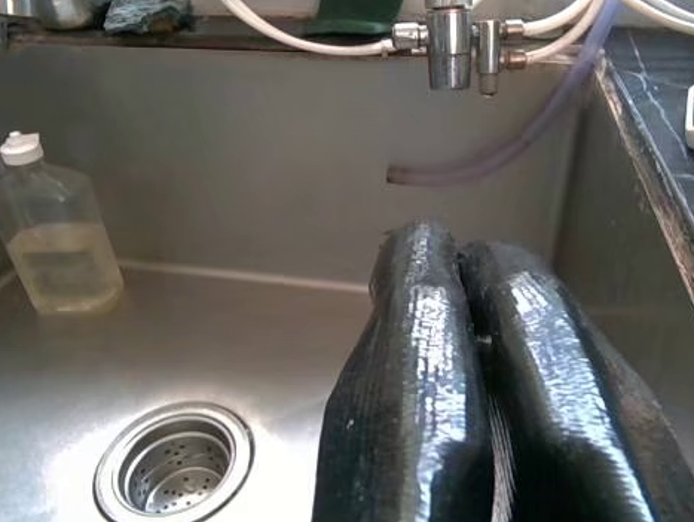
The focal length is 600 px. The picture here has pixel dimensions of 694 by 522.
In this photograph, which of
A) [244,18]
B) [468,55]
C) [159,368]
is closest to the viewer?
[468,55]

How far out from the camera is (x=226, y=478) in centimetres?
41.9

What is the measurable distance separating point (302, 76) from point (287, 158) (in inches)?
2.87

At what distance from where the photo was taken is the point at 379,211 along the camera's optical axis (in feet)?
1.672

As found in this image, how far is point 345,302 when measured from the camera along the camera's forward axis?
554 millimetres

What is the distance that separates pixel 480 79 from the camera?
31.2cm

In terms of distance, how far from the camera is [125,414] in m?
0.465

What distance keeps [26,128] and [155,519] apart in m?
0.364

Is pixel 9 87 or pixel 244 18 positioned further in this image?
pixel 9 87

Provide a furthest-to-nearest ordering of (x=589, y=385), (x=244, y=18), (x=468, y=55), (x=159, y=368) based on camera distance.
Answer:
(x=159, y=368), (x=244, y=18), (x=468, y=55), (x=589, y=385)

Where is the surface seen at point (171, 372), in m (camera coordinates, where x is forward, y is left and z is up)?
(0.498, 0.144, -0.092)

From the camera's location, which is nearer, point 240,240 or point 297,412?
point 297,412

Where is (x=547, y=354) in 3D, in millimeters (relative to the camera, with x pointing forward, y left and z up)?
(62, -21, -10)

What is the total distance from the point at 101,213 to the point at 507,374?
22.67 inches

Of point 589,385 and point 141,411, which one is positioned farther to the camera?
point 141,411

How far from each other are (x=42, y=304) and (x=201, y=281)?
0.141 m

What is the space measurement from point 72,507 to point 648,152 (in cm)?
40.7

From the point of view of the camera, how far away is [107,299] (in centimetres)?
56.2

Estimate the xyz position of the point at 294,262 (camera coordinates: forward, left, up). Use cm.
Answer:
(56.2, 4.8, -0.2)

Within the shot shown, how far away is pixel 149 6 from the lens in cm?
47.3

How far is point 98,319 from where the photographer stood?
55.2cm

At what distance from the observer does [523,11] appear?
426 millimetres

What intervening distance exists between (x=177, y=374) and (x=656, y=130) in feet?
1.298
